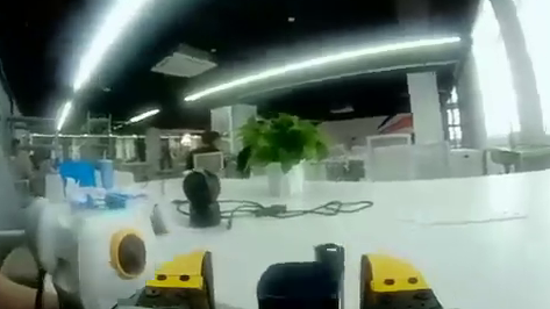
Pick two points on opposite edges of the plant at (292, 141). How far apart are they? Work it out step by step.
Physical size ≈ 29.8 cm
Edges: (244, 148), (324, 138)
Apparent size = √((324 - 244)² + (148 - 138)²) = 81 px
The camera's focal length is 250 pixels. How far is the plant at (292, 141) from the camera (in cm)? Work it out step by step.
Depth = focal length × physical size / apparent size = 250 × 29.8 / 81 = 92.0 cm
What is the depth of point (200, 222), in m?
0.525
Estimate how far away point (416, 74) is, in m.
4.218
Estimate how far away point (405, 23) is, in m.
2.892
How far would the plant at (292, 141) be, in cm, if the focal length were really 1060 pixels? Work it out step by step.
Depth = focal length × physical size / apparent size = 1060 × 29.8 / 81 = 390.0 cm
